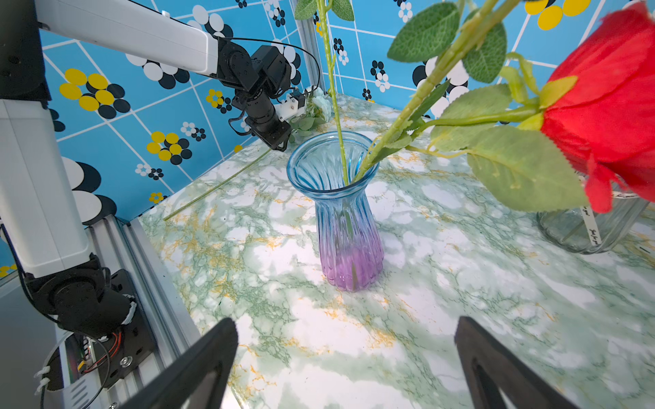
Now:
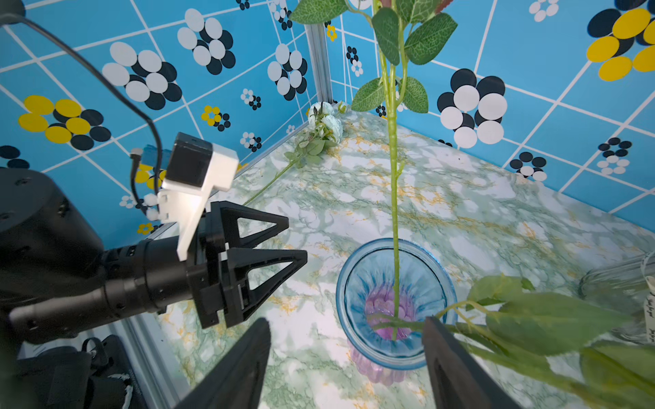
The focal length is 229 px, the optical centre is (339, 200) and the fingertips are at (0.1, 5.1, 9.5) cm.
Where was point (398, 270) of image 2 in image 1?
[344, 155]
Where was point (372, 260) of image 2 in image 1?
[324, 150]
